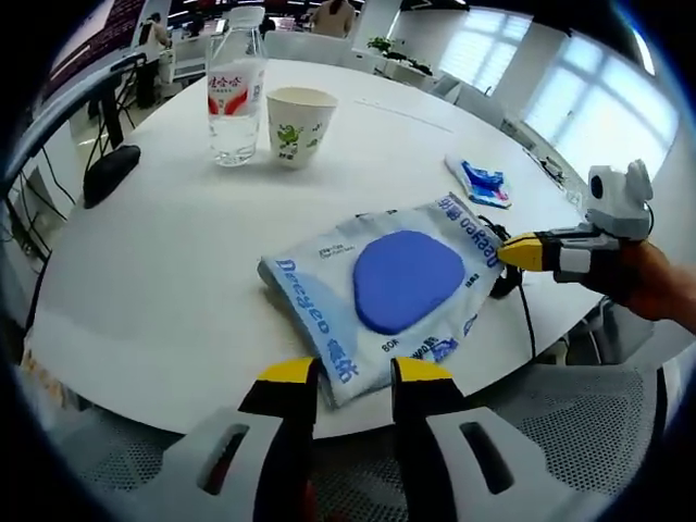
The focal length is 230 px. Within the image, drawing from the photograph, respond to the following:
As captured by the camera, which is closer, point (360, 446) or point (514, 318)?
point (360, 446)

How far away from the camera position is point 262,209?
0.189 m

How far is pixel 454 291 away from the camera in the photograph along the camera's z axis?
0.181 metres

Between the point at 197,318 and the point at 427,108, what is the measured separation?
2.722 feet

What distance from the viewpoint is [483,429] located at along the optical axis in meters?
0.047

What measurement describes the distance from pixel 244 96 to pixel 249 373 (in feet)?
0.721

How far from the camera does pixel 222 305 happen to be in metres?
0.135

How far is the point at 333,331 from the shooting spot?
0.137 metres

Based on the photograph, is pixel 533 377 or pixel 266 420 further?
pixel 533 377

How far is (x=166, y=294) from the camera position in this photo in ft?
0.403

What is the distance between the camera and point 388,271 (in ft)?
0.571

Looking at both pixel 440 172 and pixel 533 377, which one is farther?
pixel 440 172

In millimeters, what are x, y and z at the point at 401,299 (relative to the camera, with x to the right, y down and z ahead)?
(34, 29, 163)

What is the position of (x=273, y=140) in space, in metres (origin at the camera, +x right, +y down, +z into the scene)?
(-0.083, -0.121, 0.203)

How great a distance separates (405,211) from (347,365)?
0.158 meters

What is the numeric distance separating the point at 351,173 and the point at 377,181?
3.3cm

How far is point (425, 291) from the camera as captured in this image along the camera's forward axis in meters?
0.172

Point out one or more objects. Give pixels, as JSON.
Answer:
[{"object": "coiled cable", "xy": [506, 285]}]
